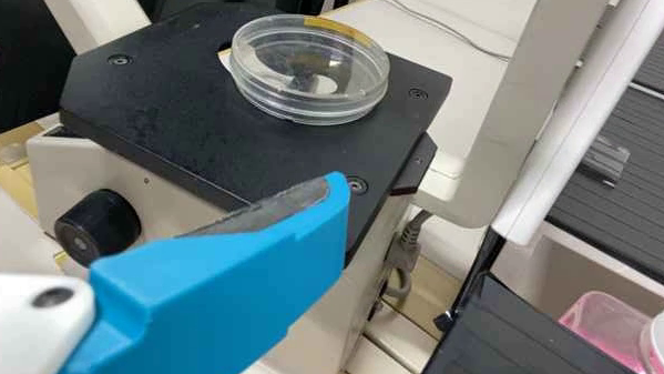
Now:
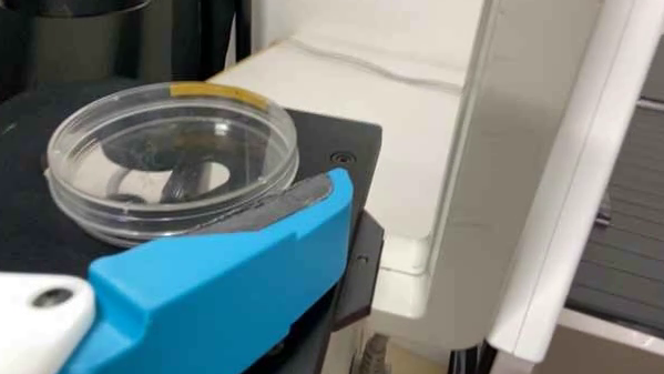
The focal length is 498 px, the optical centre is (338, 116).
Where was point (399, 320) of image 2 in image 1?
[435, 200]
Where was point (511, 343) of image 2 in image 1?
[506, 230]
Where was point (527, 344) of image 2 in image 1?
[517, 232]
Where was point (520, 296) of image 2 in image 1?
[519, 201]
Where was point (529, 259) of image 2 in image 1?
[530, 176]
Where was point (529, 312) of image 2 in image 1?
[522, 212]
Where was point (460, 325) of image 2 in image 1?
[474, 212]
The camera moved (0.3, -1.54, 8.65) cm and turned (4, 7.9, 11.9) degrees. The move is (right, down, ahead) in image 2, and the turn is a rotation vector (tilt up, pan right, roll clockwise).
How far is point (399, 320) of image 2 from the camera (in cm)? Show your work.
Same point in image 1: (435, 200)
Lens distortion: small
Without the rotation = (435, 200) rotated by (-4, -7.9, -11.9) degrees = (385, 219)
Shift in y = 219 − 320 = -101 px
Pixels from centre = 219 − 116 = 103 px
Depth = (focal length × move down − pixels from centre × move ahead) ÷ shift = (498 × (-1.54) − 103 × 8.65) ÷ (-101) = (-766.92 − 890.95) ÷ (-101) = -1657.87 ÷ (-101) = 16.4 cm
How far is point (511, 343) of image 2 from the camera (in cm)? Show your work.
Same point in image 1: (506, 230)
Lens distortion: small
Without the rotation = (506, 230) rotated by (-4, -7.9, -11.9) degrees = (458, 232)
Shift in y = 232 − 343 = -111 px
Pixels from centre = 232 − 116 = 116 px
Depth = (focal length × move down − pixels from centre × move ahead) ÷ shift = (498 × (-1.54) − 116 × 8.65) ÷ (-111) = (-766.92 − 1003.4) ÷ (-111) = -1770.32 ÷ (-111) = 15.9 cm
